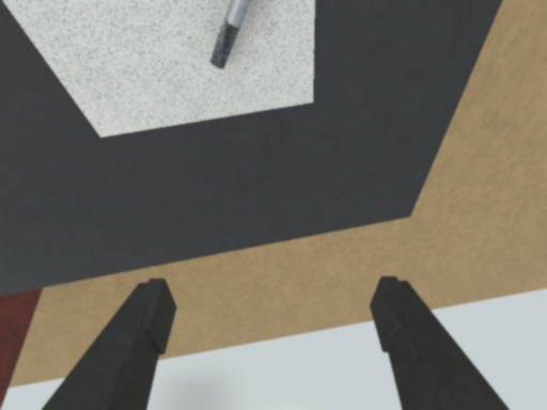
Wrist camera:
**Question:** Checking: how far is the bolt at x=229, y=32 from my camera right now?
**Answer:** Roughly 25.9 cm.

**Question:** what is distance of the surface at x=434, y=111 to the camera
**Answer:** About 38.7 cm.

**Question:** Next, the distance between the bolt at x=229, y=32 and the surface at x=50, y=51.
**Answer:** Approximately 16.5 cm.

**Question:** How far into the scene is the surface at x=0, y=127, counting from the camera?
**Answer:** About 32.0 cm.

